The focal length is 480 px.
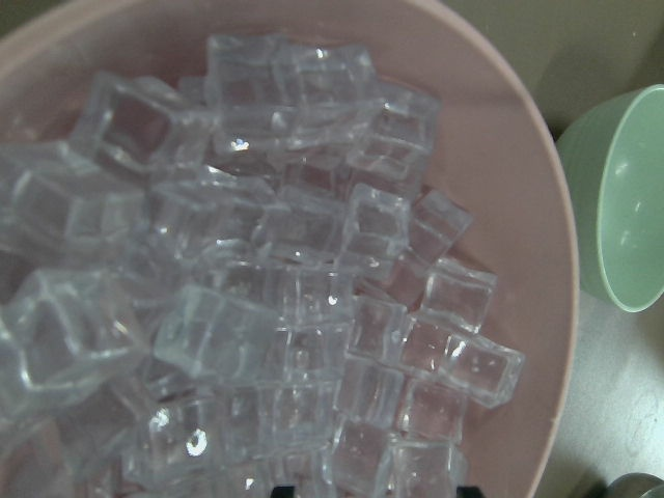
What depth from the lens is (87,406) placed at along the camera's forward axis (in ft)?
0.395

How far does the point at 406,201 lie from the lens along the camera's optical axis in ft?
0.545

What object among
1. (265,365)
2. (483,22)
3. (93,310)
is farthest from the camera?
(483,22)

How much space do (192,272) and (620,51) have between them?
0.362 metres

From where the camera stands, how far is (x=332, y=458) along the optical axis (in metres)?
0.175

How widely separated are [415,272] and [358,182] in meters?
0.045

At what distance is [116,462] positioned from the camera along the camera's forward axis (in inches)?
5.23

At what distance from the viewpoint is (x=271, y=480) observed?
0.531 ft

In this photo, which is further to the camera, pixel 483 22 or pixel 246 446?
pixel 483 22

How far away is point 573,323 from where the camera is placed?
169 millimetres

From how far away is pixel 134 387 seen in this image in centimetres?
12.9

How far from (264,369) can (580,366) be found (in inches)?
12.69

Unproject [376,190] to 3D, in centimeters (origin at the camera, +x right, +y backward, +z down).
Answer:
(1.4, -16.2, -1.9)

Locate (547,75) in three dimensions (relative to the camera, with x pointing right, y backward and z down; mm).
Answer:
(134, -301, -108)

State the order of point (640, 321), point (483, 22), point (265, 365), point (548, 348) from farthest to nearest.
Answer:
point (640, 321)
point (483, 22)
point (548, 348)
point (265, 365)

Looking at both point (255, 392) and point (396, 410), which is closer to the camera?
point (255, 392)

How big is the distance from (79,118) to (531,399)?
17.2 cm

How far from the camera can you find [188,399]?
14.4 cm

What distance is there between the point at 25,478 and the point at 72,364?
39mm

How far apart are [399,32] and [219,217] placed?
0.217 feet

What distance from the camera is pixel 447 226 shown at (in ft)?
0.600

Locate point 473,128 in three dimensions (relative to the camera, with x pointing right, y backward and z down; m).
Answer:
(0.044, -0.150, -0.037)

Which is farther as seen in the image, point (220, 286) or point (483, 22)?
point (483, 22)
